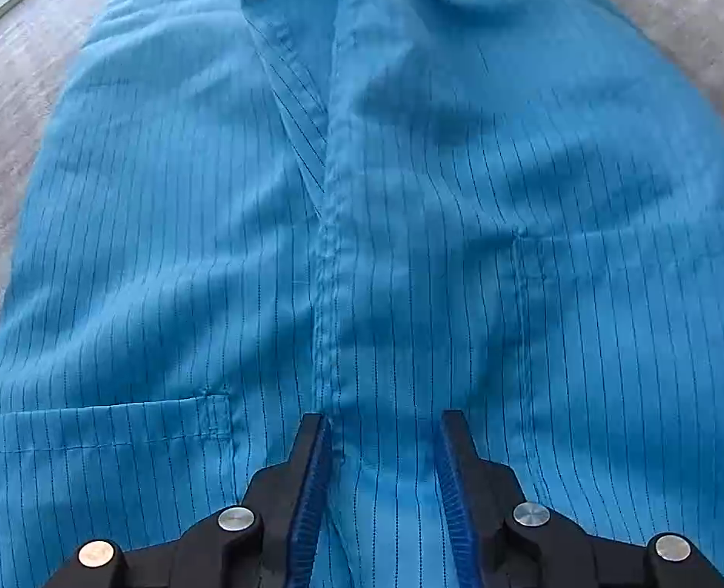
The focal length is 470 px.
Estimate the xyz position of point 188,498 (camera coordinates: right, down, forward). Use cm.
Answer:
(-5.1, 6.0, 12.3)

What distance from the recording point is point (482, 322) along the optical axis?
13.5 cm

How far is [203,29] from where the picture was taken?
20.3 centimetres

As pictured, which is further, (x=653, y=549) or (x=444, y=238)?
(x=444, y=238)

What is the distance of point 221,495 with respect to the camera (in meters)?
0.123

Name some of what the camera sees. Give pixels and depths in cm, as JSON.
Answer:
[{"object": "blue pin-striped coat", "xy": [205, 242], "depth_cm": 15.6}]

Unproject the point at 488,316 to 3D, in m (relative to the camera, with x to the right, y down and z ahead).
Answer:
(0.037, 0.007, 0.136)

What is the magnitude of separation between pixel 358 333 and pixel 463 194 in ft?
0.195

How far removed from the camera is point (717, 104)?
0.188 metres

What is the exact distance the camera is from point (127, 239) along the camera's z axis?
158 millimetres

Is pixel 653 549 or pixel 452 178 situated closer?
pixel 653 549

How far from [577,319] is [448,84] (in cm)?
10.3

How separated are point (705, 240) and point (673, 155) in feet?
0.129

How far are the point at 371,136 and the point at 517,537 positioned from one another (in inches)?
4.92

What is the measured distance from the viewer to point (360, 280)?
131 millimetres

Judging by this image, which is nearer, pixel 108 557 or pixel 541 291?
pixel 108 557

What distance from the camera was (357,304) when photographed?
0.424 ft

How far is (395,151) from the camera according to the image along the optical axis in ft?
0.488
